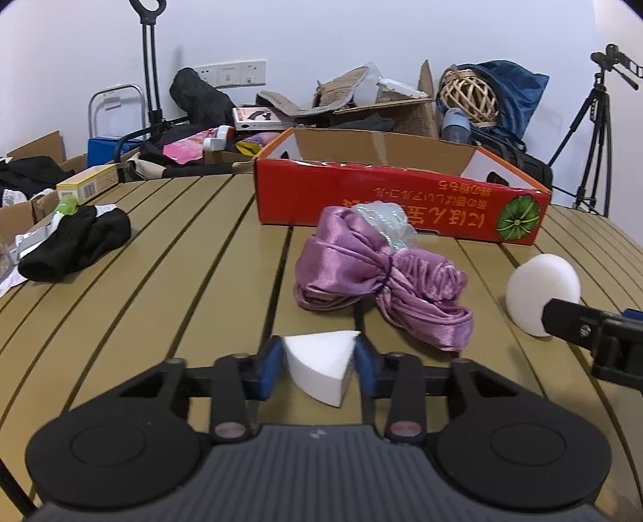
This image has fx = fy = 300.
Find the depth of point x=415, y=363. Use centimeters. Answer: around 9.2 cm
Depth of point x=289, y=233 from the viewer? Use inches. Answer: around 12.2 in
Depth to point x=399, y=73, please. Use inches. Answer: around 33.0 in
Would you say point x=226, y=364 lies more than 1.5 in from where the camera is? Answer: yes
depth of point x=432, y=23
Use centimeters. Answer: around 71.6 cm
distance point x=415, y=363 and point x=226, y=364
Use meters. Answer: around 0.062 m
